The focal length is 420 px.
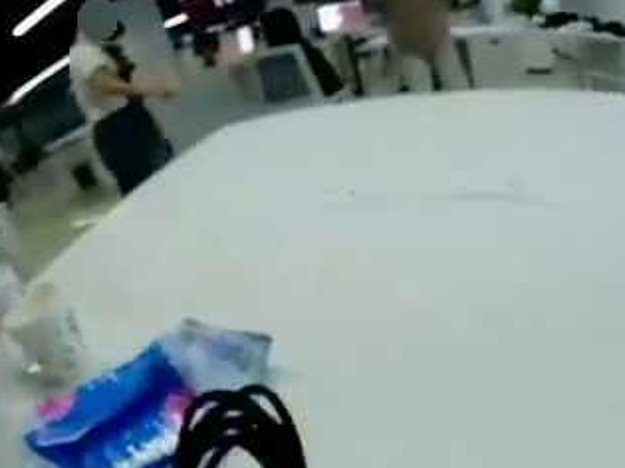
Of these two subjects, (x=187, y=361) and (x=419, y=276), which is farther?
(x=419, y=276)

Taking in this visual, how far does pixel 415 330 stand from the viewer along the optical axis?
0.953ft

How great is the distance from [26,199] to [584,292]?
16.520ft

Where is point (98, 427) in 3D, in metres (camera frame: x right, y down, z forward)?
(-0.141, 0.123, 0.229)

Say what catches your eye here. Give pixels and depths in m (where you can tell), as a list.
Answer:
- cup [50, 330]: 0.303 m
- cable [233, 437]
- tissue packs [110, 429]: 0.232 m

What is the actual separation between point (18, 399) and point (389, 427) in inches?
14.08

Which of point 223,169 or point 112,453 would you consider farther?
point 223,169

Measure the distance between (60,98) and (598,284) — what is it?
5.014 metres

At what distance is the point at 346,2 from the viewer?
3049 millimetres

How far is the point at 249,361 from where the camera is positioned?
275mm

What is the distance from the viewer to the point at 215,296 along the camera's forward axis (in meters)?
0.392

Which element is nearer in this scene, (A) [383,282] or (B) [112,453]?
(B) [112,453]

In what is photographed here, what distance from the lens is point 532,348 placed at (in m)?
0.248

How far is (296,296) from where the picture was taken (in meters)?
0.361

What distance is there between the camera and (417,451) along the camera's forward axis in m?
0.204

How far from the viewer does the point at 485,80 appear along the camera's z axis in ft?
9.075

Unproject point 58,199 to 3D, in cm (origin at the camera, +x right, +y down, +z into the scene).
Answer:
(-274.8, -50.2, 403.7)

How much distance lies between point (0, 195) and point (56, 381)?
485.7 centimetres
